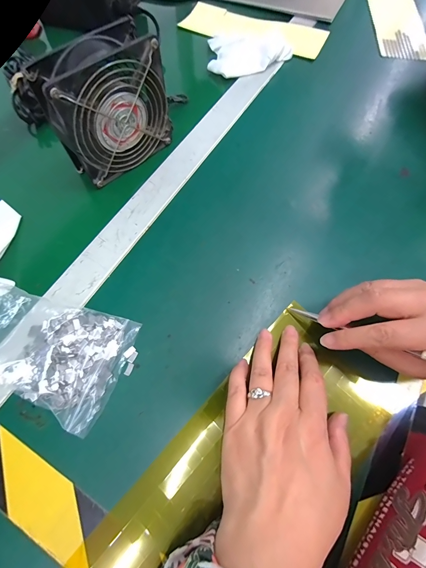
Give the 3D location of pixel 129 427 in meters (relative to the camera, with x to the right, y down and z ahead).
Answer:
(-0.068, 0.117, 0.224)

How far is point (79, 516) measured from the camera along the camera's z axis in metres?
0.20

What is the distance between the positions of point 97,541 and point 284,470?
14.8cm

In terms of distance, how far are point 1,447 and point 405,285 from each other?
34.2 cm

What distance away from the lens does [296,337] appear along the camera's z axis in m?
0.24

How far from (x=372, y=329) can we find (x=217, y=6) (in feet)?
2.06

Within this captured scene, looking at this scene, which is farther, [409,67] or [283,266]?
[409,67]

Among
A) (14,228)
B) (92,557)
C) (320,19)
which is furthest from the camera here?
(320,19)

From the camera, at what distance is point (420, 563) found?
145 millimetres

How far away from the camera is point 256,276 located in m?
0.28

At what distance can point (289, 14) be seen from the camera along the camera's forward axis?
481mm

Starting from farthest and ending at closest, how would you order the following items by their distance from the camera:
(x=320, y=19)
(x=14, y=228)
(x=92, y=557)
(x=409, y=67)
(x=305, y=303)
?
(x=320, y=19)
(x=409, y=67)
(x=14, y=228)
(x=305, y=303)
(x=92, y=557)

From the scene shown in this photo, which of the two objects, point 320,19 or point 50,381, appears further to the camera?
point 320,19

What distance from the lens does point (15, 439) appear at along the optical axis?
0.22 m

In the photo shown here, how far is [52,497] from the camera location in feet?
0.67

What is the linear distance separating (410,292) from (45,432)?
1.001ft

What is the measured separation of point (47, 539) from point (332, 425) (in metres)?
0.23

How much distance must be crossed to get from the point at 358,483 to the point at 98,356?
0.24 metres

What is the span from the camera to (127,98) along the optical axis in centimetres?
28.1

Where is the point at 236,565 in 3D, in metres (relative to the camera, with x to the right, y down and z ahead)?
(0.013, 0.154, 0.150)

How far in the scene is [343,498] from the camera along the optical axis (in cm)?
17.7

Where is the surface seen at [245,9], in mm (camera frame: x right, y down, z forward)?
(58, -492, 492)
